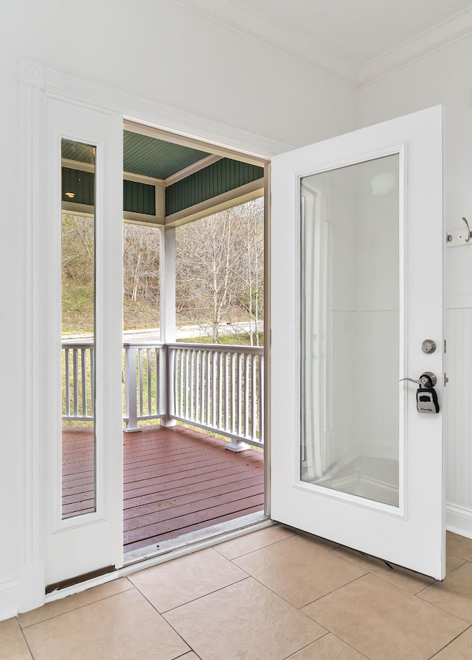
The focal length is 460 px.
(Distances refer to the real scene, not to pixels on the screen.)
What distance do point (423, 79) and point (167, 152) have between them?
263 centimetres

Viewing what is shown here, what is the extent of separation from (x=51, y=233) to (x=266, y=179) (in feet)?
4.34

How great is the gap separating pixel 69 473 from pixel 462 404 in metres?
2.10

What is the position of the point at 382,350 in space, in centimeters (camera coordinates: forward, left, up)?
(229, -73, -10)

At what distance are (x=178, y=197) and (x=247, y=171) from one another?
1.46 meters

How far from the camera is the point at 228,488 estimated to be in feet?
11.1

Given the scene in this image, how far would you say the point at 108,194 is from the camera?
6.79 feet

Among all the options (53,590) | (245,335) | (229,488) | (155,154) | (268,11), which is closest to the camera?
(53,590)

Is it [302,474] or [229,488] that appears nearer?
[302,474]

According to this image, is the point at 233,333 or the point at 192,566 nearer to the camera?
the point at 192,566

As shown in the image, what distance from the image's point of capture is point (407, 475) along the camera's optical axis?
2096 millimetres

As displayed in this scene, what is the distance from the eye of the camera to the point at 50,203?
1.92 metres

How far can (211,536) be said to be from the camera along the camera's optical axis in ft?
8.08

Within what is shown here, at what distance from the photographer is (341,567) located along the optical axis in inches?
85.1

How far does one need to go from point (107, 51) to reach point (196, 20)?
56cm

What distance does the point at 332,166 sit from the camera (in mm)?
2375

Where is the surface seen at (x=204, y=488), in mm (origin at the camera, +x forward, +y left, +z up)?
(3377, 231, -1174)

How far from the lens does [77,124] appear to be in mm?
1977

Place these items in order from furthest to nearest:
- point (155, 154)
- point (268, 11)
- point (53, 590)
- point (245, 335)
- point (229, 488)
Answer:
point (245, 335)
point (155, 154)
point (229, 488)
point (268, 11)
point (53, 590)

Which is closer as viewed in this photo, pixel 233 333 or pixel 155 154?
pixel 155 154

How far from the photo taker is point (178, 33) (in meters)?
2.25

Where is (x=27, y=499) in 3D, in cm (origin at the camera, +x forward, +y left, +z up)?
(184, 84, -68)

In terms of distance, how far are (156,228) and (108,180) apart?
4.13m
